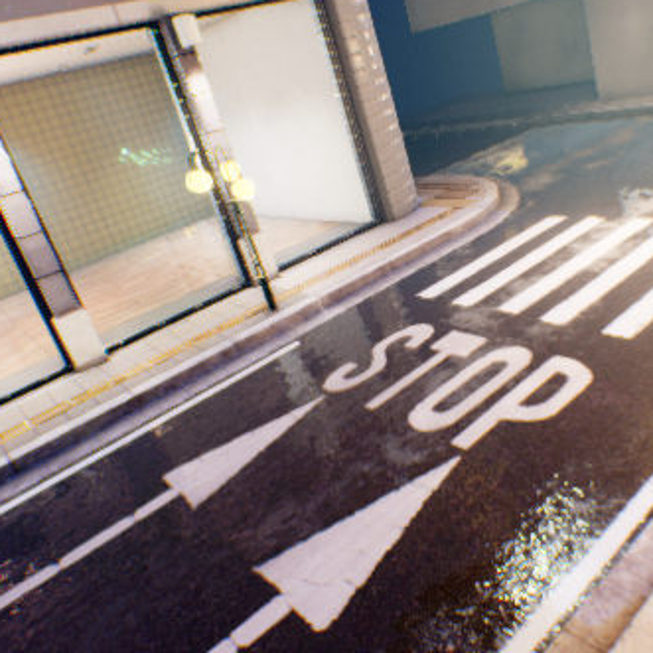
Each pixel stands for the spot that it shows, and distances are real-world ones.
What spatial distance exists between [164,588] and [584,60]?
23.5 m

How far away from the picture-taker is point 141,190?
54.9ft

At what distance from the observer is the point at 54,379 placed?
9.49 meters

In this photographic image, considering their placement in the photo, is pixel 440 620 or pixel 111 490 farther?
pixel 111 490

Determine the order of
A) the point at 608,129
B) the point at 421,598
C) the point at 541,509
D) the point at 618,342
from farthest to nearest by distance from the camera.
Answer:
1. the point at 608,129
2. the point at 618,342
3. the point at 541,509
4. the point at 421,598

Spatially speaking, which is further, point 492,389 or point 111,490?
point 111,490

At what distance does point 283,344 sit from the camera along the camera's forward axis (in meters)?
8.66

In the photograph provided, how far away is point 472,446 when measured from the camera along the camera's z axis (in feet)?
17.5

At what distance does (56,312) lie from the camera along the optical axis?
9.16 metres

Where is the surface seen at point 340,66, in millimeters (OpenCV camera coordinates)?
(285, -4669, 10980)

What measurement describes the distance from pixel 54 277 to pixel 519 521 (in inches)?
279

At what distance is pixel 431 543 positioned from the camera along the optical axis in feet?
14.9

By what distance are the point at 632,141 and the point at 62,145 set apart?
43.4 ft

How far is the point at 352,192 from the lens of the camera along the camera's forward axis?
1239 cm

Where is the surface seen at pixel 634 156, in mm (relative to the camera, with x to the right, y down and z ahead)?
(6280, -3465, 11849)

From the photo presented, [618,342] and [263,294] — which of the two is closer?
[618,342]

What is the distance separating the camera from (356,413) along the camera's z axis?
21.2ft

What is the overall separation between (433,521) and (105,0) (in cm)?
797

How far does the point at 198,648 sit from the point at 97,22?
779 centimetres

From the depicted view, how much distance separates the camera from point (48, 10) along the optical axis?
8377mm

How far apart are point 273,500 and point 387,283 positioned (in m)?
4.65

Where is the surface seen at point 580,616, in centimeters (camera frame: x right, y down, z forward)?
(148, 166, 361)

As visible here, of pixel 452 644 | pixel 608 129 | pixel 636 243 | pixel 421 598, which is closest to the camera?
pixel 452 644
